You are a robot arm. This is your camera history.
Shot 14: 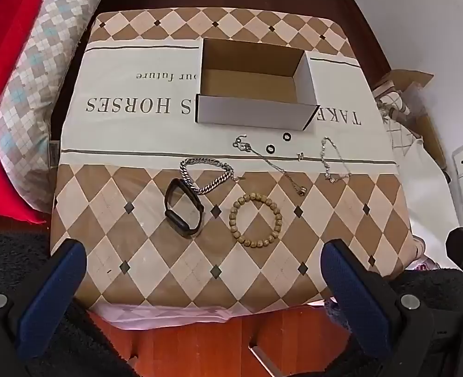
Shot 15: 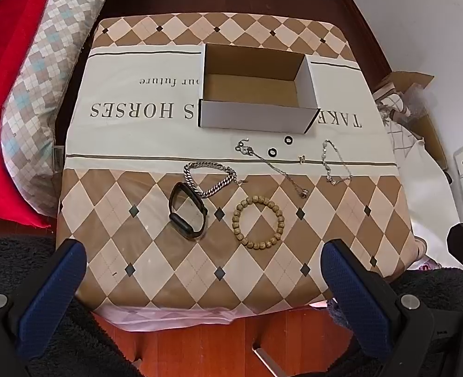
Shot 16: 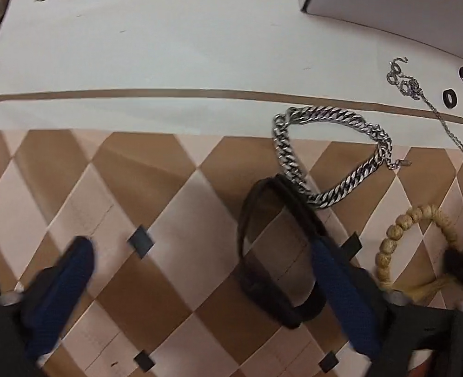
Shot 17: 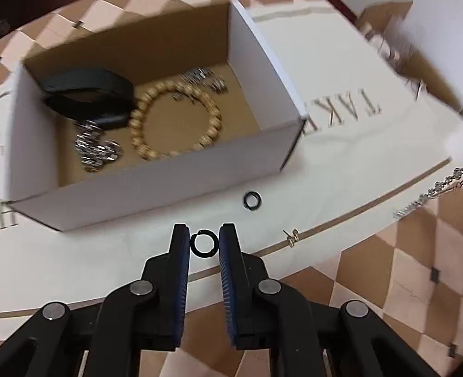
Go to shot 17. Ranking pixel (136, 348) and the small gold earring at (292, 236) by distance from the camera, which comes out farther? small gold earring at (292, 236)
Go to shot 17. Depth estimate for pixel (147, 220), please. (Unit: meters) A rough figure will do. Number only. 0.20
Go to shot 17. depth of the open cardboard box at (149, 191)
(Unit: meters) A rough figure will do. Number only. 0.17
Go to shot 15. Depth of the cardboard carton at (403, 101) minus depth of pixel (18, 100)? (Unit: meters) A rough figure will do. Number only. 0.45
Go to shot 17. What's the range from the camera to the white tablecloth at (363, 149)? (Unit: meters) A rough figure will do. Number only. 0.23
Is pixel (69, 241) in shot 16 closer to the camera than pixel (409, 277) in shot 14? Yes
